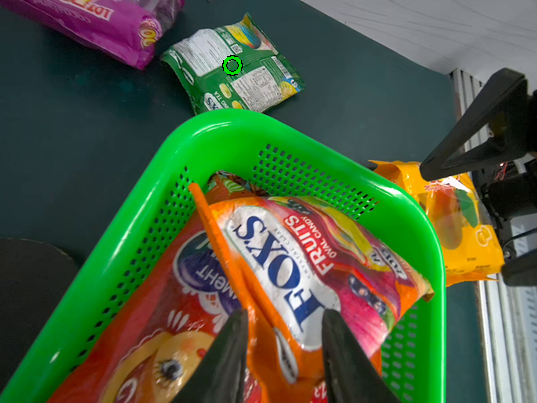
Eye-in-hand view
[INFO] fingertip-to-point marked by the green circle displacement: left: 3 inches / up: 4 inches / forward: 10 inches
